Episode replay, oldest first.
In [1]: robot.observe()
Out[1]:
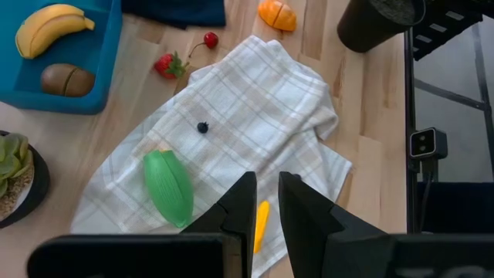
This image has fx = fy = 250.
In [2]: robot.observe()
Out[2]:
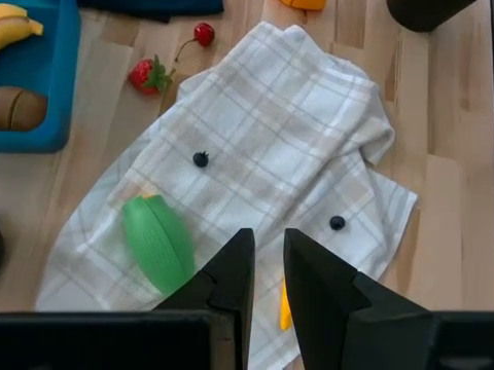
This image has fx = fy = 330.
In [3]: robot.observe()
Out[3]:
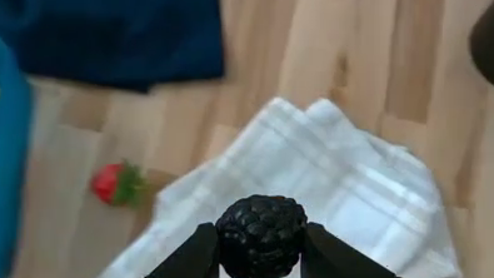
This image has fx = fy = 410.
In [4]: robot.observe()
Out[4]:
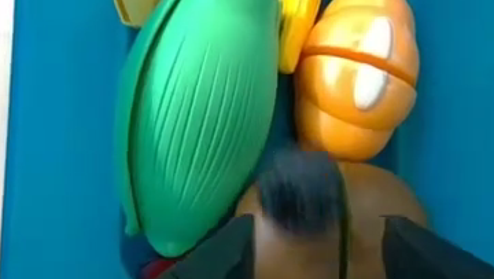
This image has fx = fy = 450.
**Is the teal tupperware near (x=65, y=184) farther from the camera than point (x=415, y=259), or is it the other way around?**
the teal tupperware near (x=65, y=184)

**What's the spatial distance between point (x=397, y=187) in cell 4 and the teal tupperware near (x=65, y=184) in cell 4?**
3.9 inches

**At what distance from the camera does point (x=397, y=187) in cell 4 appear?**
5.5 inches

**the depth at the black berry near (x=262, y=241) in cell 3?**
3.8 inches

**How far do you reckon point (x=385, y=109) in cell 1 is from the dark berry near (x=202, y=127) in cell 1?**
13.3 inches

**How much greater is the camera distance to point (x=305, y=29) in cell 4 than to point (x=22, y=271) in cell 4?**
1.9 inches

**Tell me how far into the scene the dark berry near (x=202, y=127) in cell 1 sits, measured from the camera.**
12.9 inches

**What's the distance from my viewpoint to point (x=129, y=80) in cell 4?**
5.3 inches

